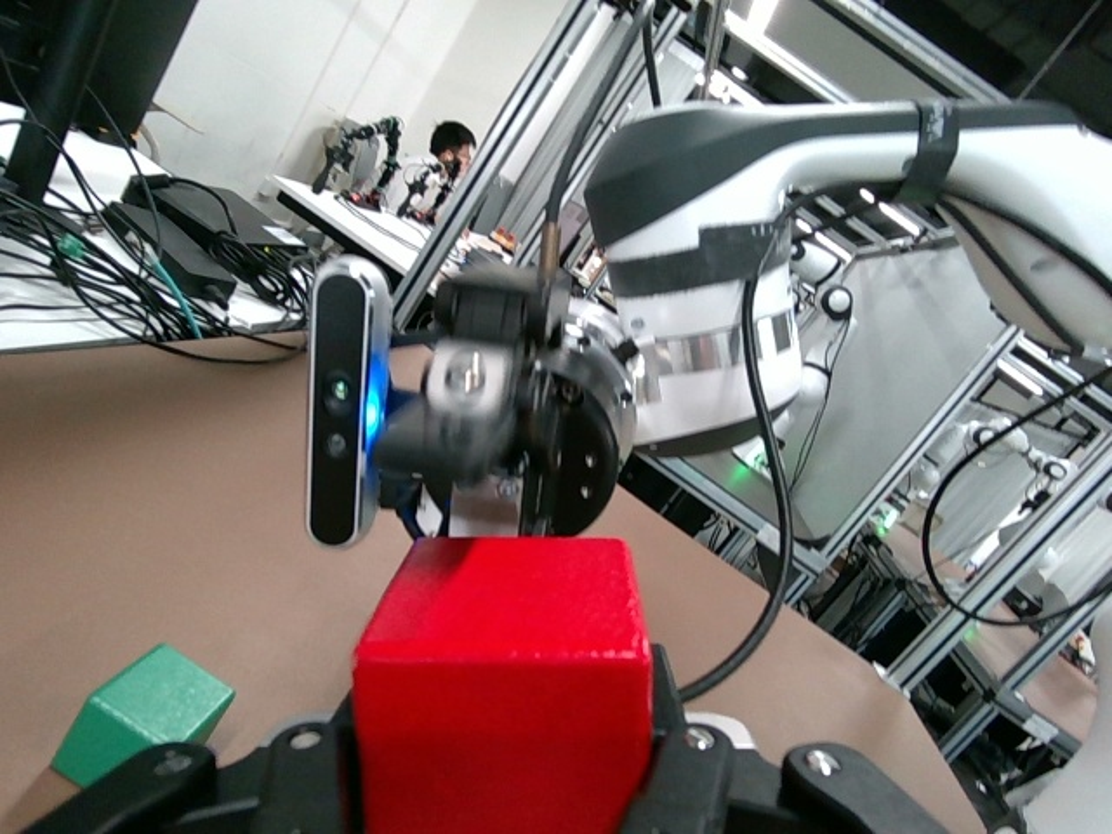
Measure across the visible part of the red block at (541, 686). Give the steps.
Physical span ≈ 4.8 cm
Edge pixels: (353, 686), (650, 686)
Span in the image = 650 − 353 = 297 px
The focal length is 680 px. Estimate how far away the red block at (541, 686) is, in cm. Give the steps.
Distance = focal length × physical span ÷ span in the image = 680 × 4.8 ÷ 297 = 11.0 cm
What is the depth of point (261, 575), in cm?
51.9
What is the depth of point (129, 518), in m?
0.49
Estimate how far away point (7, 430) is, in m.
0.49
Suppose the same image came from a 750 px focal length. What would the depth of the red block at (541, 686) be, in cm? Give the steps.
Distance = focal length × physical span ÷ span in the image = 750 × 4.8 ÷ 297 = 12.1 cm
